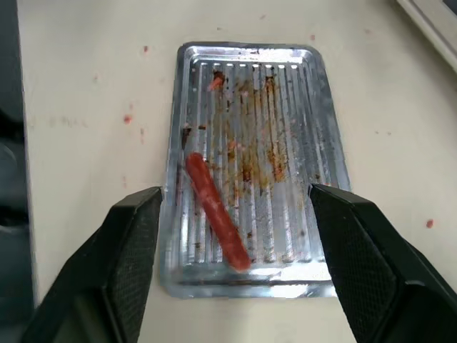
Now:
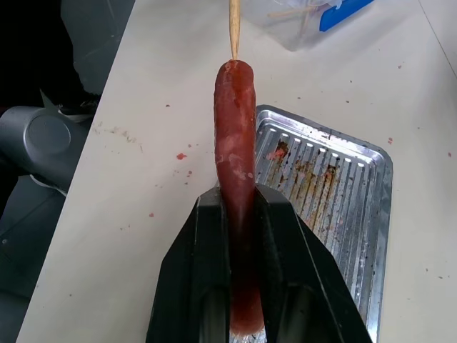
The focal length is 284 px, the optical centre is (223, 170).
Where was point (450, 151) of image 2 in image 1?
[367, 27]
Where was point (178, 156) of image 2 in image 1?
[125, 120]
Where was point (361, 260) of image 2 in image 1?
[321, 144]
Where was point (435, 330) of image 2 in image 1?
[396, 176]
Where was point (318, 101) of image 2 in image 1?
[236, 23]
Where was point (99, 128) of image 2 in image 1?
[35, 123]
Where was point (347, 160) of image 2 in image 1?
[281, 67]
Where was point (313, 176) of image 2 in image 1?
[255, 91]
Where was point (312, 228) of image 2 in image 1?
[270, 135]
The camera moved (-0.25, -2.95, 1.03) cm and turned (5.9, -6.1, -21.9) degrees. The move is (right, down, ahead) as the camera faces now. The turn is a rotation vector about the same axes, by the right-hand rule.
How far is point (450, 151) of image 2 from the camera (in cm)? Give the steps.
Match in image 1: (367, 27)
Lens distortion: small
With the camera's turn undone = (367, 27) rotated by (-5.9, 6.1, 21.9) degrees = (441, 123)
Parallax in y = 123 - 151 = -28 px
Pixels from centre = 123 - 170 = -47 px
Depth = (focal length · move down - pixels from centre · move ahead) / parallax = (284 · (-2.95) - (-47) · 1.03) / (-28) = (-837.8 - (-48.41)) / (-28) = -789.39 / (-28) = 28.2 cm
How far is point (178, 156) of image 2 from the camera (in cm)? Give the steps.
Match in image 1: (125, 120)
Lens distortion: small
With the camera's turn undone = (125, 120) rotated by (-5.9, 6.1, 21.9) degrees = (177, 124)
Parallax in y = 124 - 156 = -32 px
Pixels from centre = 124 - 170 = -46 px
Depth = (focal length · move down - pixels from centre · move ahead) / parallax = (284 · (-2.95) - (-46) · 1.03) / (-32) = (-837.8 - (-47.38)) / (-32) = -790.42 / (-32) = 24.7 cm
